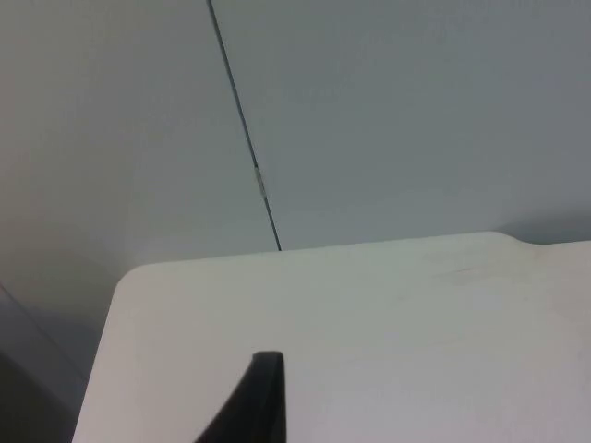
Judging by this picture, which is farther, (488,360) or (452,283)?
(452,283)

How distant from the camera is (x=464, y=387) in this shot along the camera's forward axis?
57.6 centimetres

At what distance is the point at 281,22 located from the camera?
497mm

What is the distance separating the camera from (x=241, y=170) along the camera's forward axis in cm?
63.3

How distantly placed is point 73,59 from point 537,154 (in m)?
0.484

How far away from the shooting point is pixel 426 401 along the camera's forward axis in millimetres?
572

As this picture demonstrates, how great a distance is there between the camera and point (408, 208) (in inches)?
26.91

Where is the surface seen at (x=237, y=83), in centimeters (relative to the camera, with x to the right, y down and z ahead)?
(-5.9, -14.2, 54.5)

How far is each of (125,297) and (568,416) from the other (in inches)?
20.54

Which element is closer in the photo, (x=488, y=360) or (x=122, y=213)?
(x=488, y=360)

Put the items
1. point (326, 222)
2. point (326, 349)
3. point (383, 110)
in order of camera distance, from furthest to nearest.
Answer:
point (326, 222) > point (326, 349) > point (383, 110)

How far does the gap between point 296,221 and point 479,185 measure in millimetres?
219

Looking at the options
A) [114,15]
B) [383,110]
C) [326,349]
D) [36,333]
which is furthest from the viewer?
[36,333]

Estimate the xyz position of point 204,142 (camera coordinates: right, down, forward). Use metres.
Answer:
(-0.100, -0.095, 0.602)

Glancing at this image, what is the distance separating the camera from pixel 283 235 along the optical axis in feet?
2.363

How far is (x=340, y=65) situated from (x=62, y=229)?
1.336 ft

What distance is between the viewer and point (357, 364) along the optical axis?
612 millimetres

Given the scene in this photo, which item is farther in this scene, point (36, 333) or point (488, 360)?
point (36, 333)

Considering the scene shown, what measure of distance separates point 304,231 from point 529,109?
292 millimetres

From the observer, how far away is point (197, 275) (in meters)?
0.738

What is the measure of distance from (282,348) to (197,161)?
229 millimetres

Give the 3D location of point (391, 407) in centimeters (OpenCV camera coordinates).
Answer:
(9.2, 17.7, 57.3)

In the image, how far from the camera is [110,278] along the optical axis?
788mm
